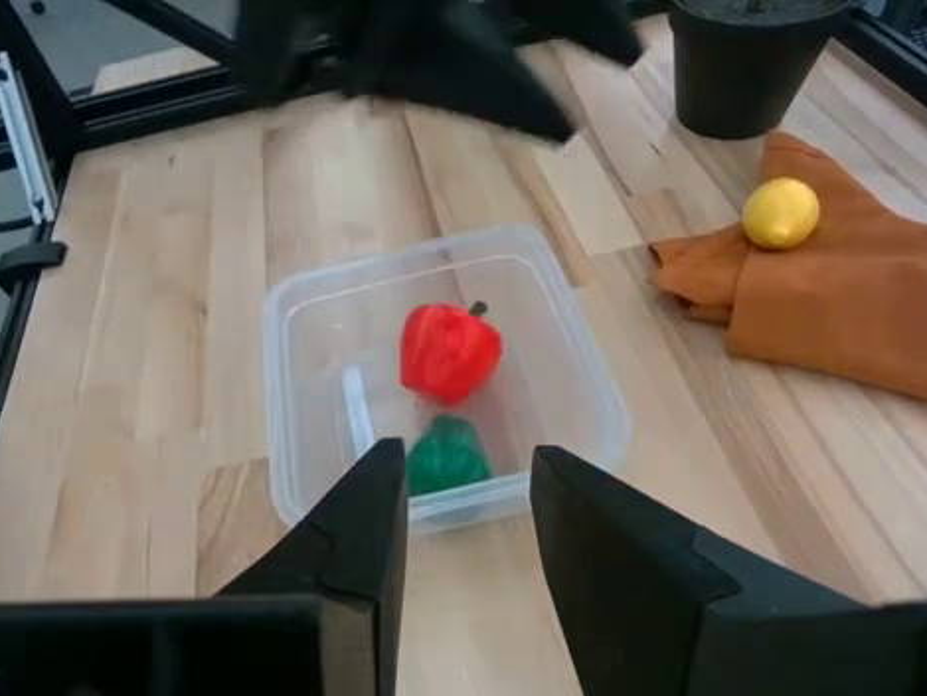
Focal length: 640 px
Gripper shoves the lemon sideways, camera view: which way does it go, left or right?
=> right
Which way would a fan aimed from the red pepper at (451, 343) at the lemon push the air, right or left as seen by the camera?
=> right
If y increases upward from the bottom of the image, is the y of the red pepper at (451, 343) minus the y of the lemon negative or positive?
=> negative
